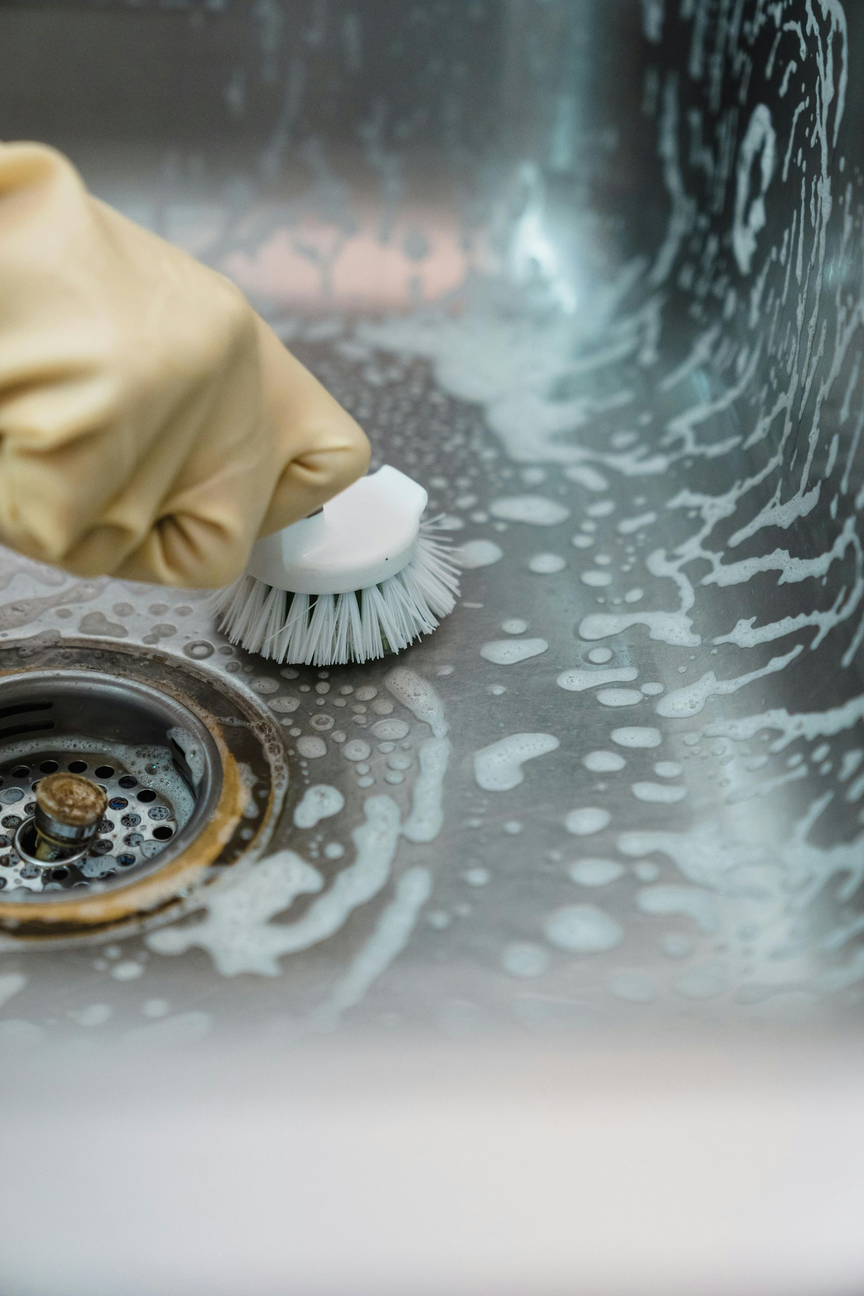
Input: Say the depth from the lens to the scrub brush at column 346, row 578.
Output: 52.9 cm
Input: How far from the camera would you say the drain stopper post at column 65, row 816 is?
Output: 48.7 cm
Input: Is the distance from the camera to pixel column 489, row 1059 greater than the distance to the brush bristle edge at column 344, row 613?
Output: No
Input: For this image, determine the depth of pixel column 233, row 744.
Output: 51.7 cm
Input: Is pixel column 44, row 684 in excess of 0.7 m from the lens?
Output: No
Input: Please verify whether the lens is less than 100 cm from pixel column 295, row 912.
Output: Yes
